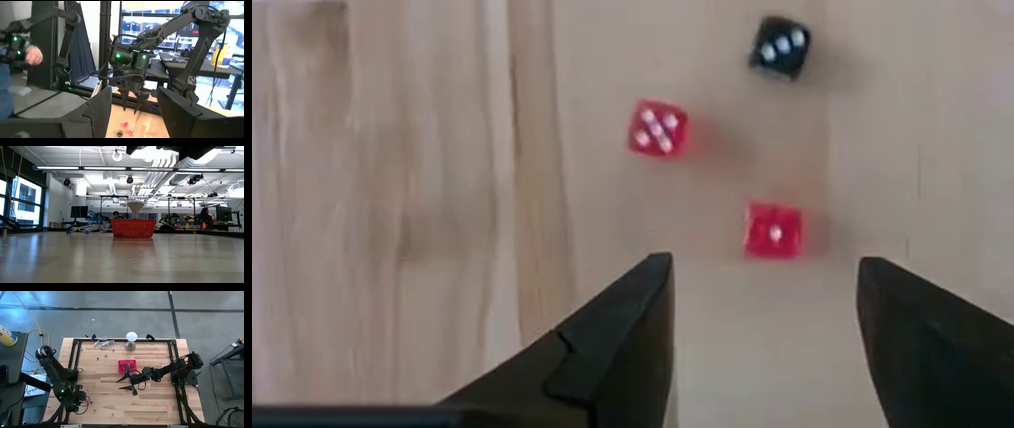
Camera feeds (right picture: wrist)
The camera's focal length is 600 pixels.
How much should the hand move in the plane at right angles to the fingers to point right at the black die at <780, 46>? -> right 9 millimeters, up 36 millimeters
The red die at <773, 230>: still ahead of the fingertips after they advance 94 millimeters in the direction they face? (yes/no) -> no
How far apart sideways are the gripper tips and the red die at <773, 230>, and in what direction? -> right 8 millimeters
